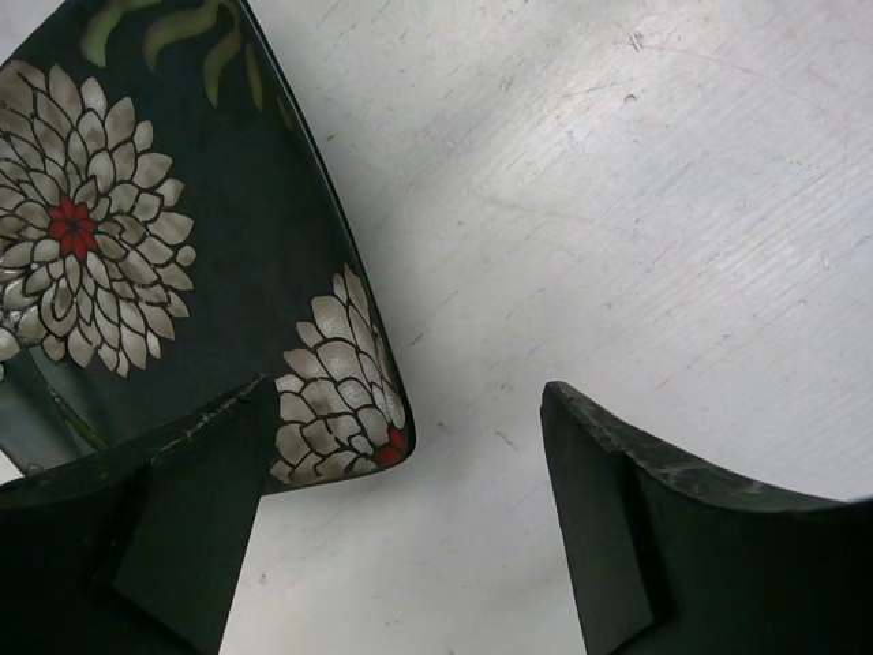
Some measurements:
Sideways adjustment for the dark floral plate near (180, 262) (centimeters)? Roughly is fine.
left: 10
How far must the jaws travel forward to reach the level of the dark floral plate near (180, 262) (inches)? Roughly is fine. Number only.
3
